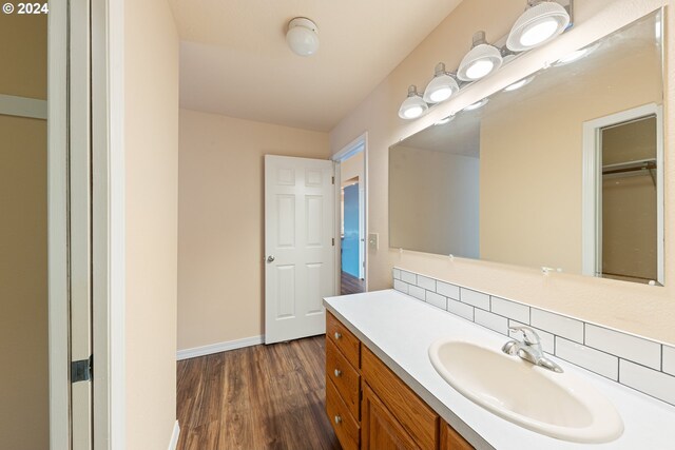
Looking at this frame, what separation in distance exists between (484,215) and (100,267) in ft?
4.61

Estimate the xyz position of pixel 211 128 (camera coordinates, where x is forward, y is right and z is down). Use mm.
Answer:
(2434, -1232, -948)

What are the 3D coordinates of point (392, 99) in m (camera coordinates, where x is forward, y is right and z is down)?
(1.75, 0.39, -0.88)

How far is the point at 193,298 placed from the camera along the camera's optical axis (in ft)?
7.81

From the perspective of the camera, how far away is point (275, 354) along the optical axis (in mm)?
2406

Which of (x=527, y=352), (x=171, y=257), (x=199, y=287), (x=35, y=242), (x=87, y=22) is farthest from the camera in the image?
(x=199, y=287)

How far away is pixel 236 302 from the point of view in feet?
8.33

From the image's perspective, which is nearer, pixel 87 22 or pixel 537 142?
pixel 87 22

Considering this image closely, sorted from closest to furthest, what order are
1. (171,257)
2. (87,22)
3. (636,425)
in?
(636,425) < (87,22) < (171,257)

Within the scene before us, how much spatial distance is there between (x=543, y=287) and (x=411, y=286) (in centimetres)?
72

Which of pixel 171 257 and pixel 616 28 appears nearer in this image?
pixel 616 28

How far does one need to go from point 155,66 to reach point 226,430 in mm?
1984

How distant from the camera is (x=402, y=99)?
1.65m

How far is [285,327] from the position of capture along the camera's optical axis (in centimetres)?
263

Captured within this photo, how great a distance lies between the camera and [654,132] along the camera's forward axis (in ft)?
2.19

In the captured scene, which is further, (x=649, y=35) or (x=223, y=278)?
(x=223, y=278)

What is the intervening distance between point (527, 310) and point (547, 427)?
494mm

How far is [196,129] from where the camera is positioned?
7.81 feet

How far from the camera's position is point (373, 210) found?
6.44ft

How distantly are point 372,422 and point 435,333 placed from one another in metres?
0.42

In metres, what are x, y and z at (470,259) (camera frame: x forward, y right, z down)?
(1.18, 0.63, 0.17)

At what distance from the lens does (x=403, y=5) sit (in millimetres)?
1232

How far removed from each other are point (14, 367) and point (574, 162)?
7.14ft
